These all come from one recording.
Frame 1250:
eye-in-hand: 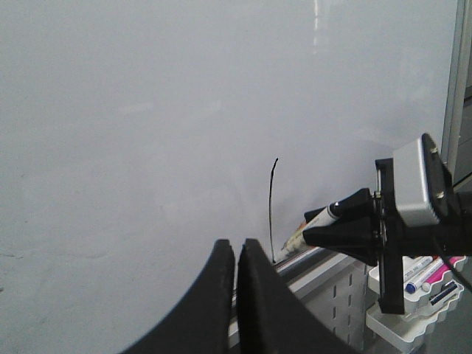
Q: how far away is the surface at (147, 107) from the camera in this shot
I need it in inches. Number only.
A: 11.9
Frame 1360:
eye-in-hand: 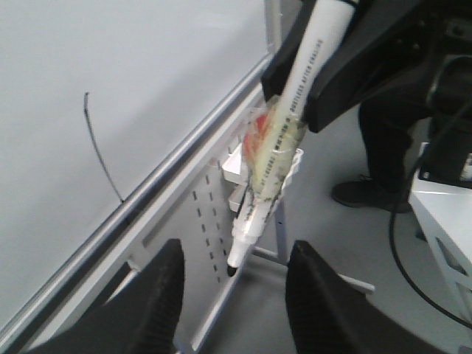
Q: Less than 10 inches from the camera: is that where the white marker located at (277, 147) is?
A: Yes.
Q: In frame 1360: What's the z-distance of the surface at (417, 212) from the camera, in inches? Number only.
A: 20.7
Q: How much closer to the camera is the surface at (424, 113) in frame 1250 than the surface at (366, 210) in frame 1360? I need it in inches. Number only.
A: 33.5
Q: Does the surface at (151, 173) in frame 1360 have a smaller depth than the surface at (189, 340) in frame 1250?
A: No.
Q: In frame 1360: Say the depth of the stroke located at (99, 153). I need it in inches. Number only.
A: 15.1
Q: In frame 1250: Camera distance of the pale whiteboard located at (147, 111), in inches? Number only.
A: 11.9
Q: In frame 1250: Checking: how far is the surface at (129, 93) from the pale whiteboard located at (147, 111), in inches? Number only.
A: 0.8
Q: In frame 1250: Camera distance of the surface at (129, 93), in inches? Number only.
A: 11.5
